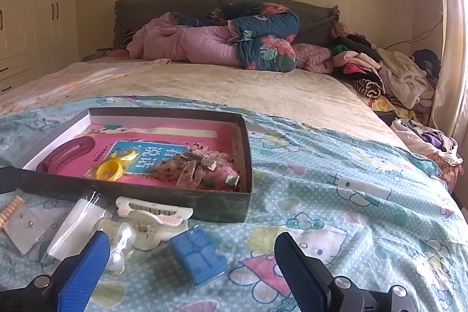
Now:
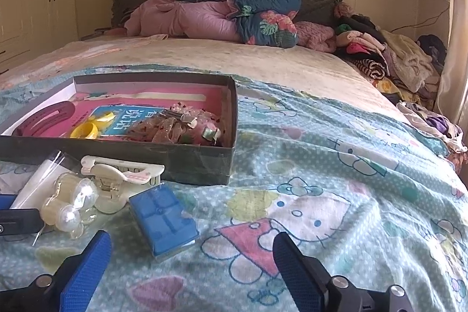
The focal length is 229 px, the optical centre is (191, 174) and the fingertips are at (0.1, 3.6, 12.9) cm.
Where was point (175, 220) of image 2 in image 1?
[210, 257]
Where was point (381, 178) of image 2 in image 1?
[374, 208]
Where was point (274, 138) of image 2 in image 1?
[282, 178]
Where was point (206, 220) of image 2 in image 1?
[231, 254]
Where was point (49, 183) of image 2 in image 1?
[88, 224]
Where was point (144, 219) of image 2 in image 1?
[185, 257]
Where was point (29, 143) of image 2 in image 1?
[58, 180]
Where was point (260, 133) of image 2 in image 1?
[269, 172]
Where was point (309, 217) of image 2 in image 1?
[313, 247]
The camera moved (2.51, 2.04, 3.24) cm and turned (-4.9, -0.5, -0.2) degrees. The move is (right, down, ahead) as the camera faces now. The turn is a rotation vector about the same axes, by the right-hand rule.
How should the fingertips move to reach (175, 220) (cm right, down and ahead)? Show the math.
Same point in image 1: (210, 257)
Lens distortion: small
Corrected for the turn = (210, 257) rotated by (4.9, 0.5, 0.2) degrees = (211, 236)
Parallax in x = 211 − 175 = 36 px
Pixels from centre = 211 − 191 = 20 px
Depth = (focal length × move right − pixels from centre × move ahead) ÷ parallax = (229 × 2.51 − 20 × 3.24) ÷ 36 = (574.79 − 64.8) ÷ 36 = 509.99 ÷ 36 = 14.2 cm
Right of the camera = (x − centre x) × depth ÷ focal length = (175 − 191) × 14.2 ÷ 229 = -1.0 cm
Down from the camera = (y − centre y) × depth ÷ focal length = (220 − 174) × 14.2 ÷ 229 = 2.9 cm
From the fingertips = (right, down, depth) − fingertips = (-1.0, 2.9, 14.2) − (0.1, 3.6, 12.9) = (-1.1, -0.7, 1.3) cm
Would the fingertips close on that exact spot? maybe
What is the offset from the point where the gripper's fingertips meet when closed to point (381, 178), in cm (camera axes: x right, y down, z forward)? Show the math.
Same point in image 1: (374, 208)
Lens distortion: too large to triangulate
Depth ≈ 18.4 cm
Right of the camera ≈ 20.5 cm
Down from the camera ≈ 0.5 cm
From the fingertips = (right, down, depth) − fingertips = (20.5, 0.5, 18.4) − (0.1, 3.6, 12.9) = (20.4, -3.1, 5.5) cm
Would the fingertips close on that exact spot? no
